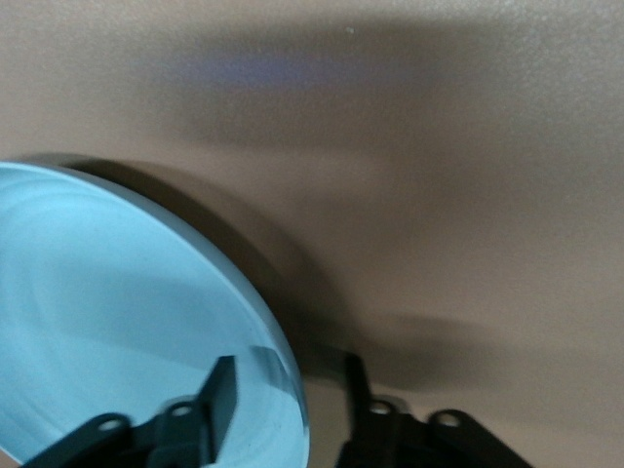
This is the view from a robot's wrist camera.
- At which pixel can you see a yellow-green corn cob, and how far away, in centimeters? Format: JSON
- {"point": null, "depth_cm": null}
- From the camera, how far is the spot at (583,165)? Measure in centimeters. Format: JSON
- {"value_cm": 10.7}
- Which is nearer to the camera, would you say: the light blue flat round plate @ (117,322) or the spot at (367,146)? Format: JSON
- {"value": "spot at (367,146)"}
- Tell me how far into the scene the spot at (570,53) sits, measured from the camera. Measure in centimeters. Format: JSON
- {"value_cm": 9.7}
